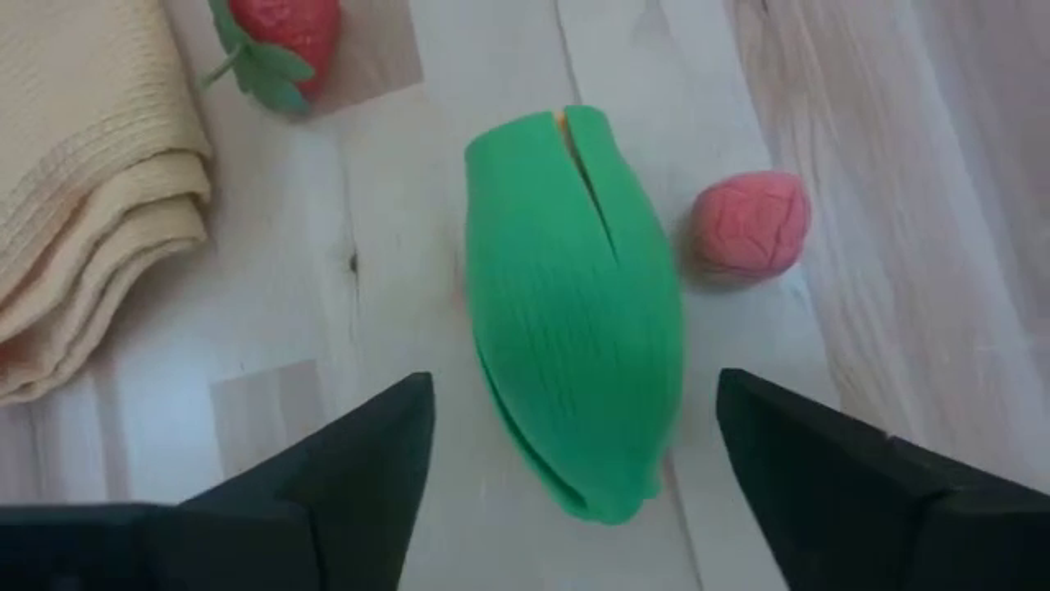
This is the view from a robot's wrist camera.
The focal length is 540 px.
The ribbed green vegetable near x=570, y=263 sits 10.4 centimeters from the camera.
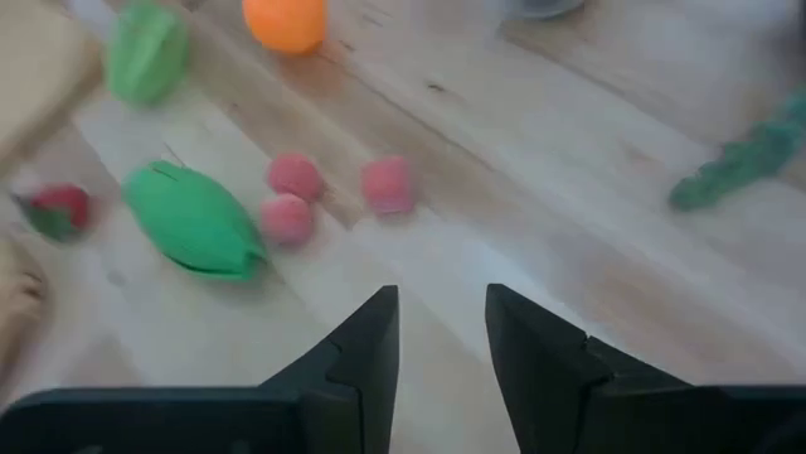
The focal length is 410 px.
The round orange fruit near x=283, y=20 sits 25.9 centimeters from the camera.
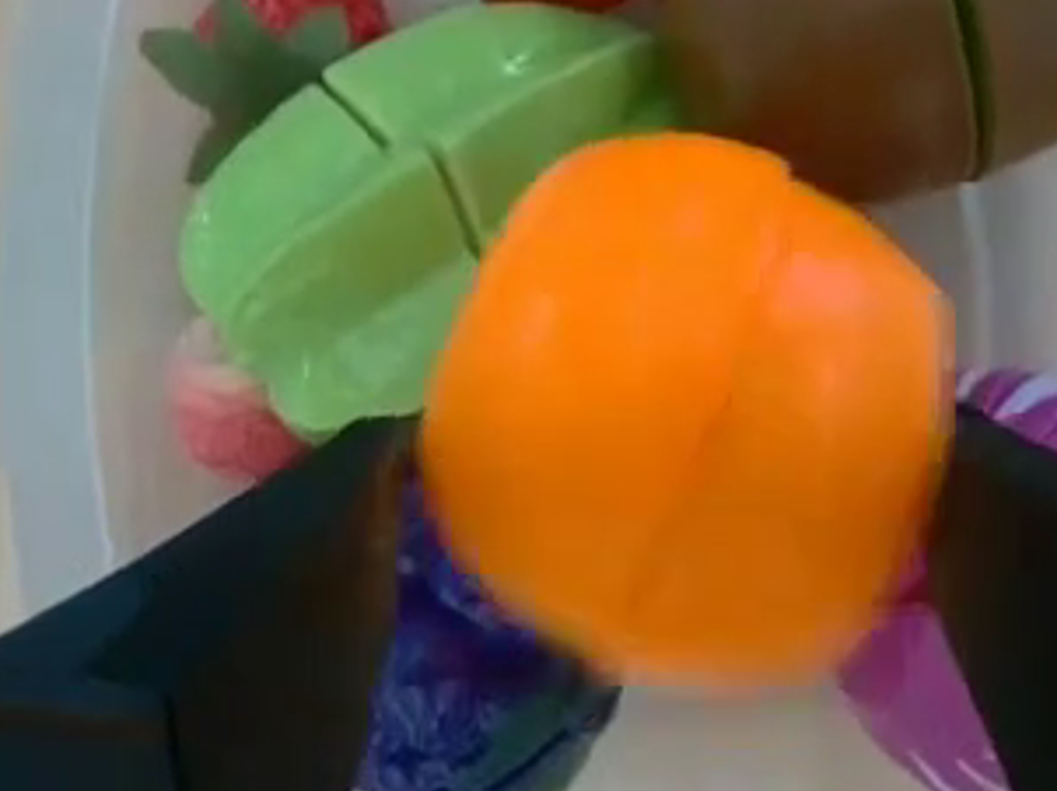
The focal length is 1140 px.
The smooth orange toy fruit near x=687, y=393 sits 8.9 centimeters from the camera.
